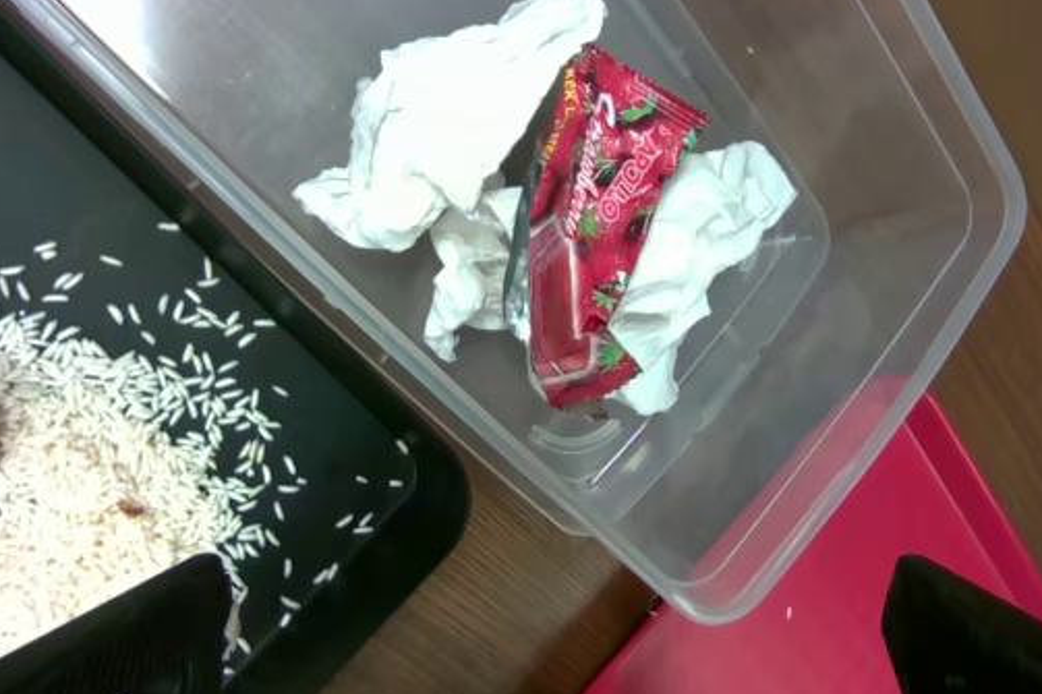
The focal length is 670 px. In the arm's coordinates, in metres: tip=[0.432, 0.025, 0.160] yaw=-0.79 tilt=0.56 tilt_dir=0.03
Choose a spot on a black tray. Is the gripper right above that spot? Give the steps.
Black tray: at (25, 102)
Spot straight below the gripper: (381, 419)
Error right in the picture ≈ -0.106 m
Error up in the picture ≈ 0.102 m
Picture right, in the arm's axes = (cos(yaw), sin(yaw)) = (cos(-0.79), sin(-0.79)) = (0.704, -0.710)
Picture up, in the arm's axes = (-sin(yaw), cos(yaw)) = (0.710, 0.704)
Move = error right · picture right + error up · picture up = -0.106 · (0.704, -0.710) + 0.102 · (0.710, 0.704) = (-0.002, 0.147) m
Goal = tip + move = (0.432, 0.025) + (-0.002, 0.147) = (0.430, 0.172) m
Distance to move = √((-0.002)² + 0.147²) = 0.147 m
Lined up (within 0.02 m)? 0.147 ≥ 0.02, so no
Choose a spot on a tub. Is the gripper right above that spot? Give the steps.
Tub: at (937, 224)
Spot straight below the gripper: (381, 419)
Error right in the picture ≈ 0.191 m
Error up in the picture ≈ 0.075 m
Picture right, in the arm's axes = (cos(yaw), sin(yaw)) = (cos(-0.79), sin(-0.79)) = (0.704, -0.710)
Picture up, in the arm's axes = (-sin(yaw), cos(yaw)) = (0.710, 0.704)
Move = error right · picture right + error up · picture up = 0.191 · (0.704, -0.710) + 0.075 · (0.710, 0.704) = (0.188, -0.083) m
Goal = tip + move = (0.432, 0.025) + (0.188, -0.083) = (0.620, -0.058) m
Distance to move = √(0.188² + (-0.083)²) = 0.206 m
Lined up (within 0.02 m)? 0.206 ≥ 0.02, so no
